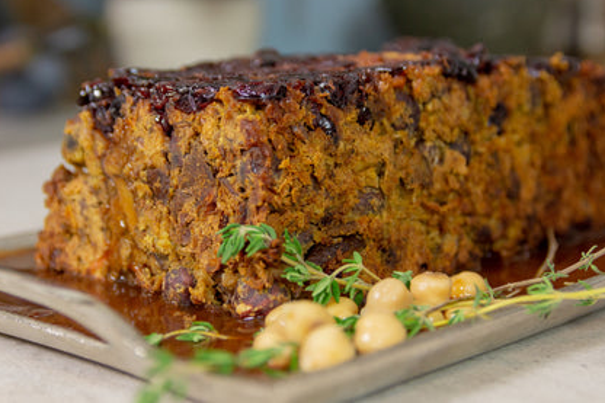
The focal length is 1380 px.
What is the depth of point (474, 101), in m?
0.50
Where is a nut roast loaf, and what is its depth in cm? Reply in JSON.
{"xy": [329, 166], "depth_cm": 43.9}
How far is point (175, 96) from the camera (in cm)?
43.9
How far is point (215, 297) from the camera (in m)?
0.44
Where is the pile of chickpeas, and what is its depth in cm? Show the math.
Location: (370, 323)
Edges: (253, 346), (483, 280)
Size in pixels = √((483 - 253)² + (346 - 280)²) = 239 px
Actual size ≈ 6.5 cm
Distance = focal length · actual size / size in pixels = 1380 · 6.5 / 239 = 37.5 cm
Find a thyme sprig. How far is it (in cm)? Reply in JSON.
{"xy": [550, 300], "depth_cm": 39.1}
